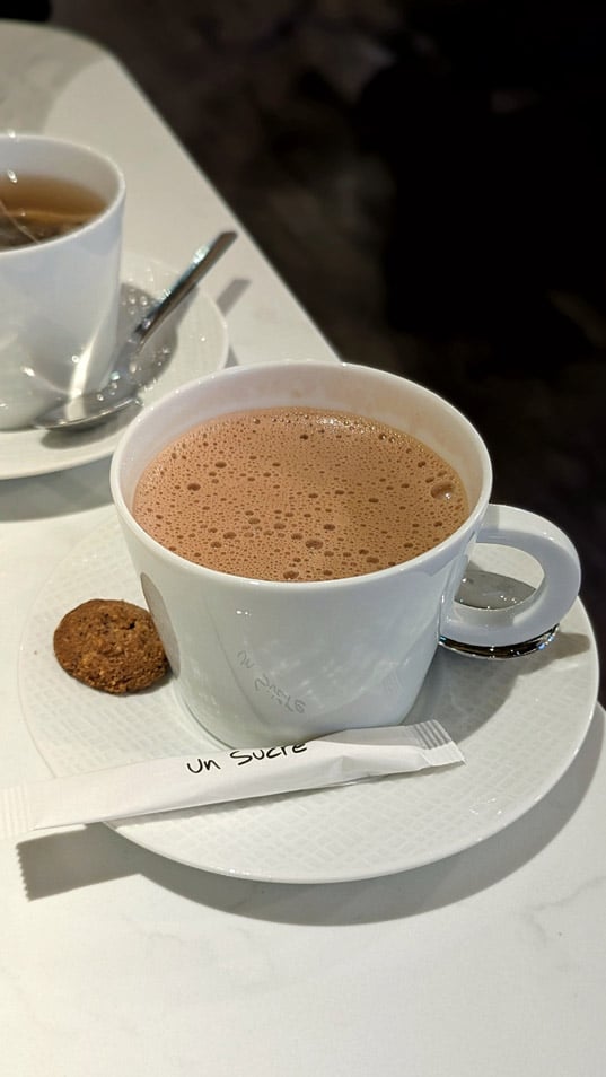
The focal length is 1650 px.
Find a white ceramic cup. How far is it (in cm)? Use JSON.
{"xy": [328, 622], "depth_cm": 38.6}
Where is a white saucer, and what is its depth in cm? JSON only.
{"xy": [331, 821], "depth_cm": 39.7}
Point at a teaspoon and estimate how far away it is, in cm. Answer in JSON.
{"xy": [130, 349], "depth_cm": 57.0}
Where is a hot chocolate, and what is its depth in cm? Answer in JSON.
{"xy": [298, 495], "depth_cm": 44.1}
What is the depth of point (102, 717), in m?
0.42
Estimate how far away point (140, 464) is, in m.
0.44
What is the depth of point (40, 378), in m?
0.53
